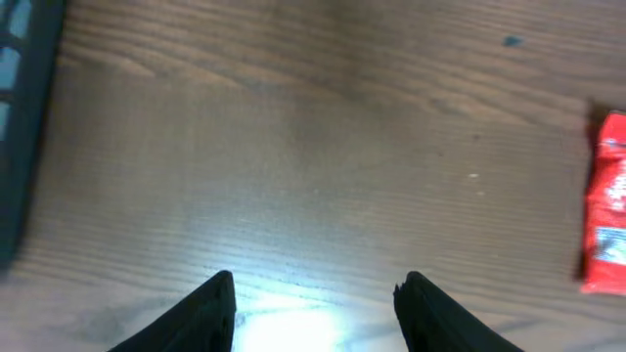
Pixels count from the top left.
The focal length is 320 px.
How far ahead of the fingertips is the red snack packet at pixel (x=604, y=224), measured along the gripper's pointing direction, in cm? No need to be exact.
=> 17
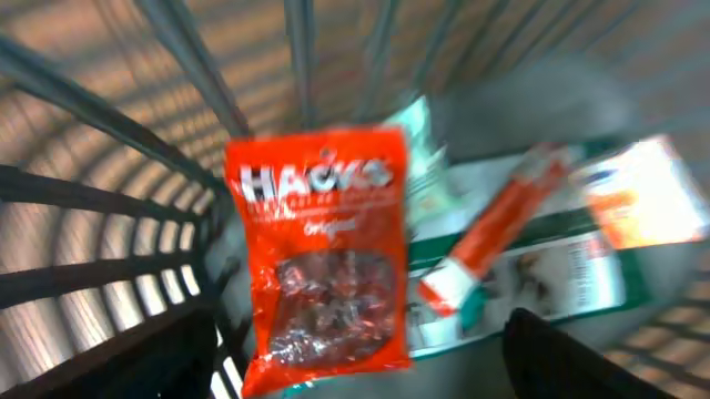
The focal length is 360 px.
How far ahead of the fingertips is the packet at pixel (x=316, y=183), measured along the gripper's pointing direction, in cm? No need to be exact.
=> 12
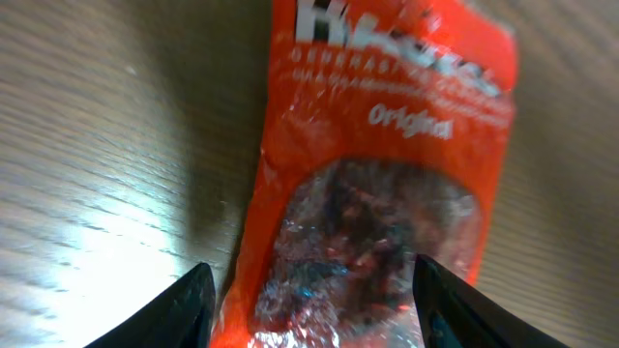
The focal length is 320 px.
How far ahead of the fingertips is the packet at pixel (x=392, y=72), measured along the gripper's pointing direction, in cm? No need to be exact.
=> 4
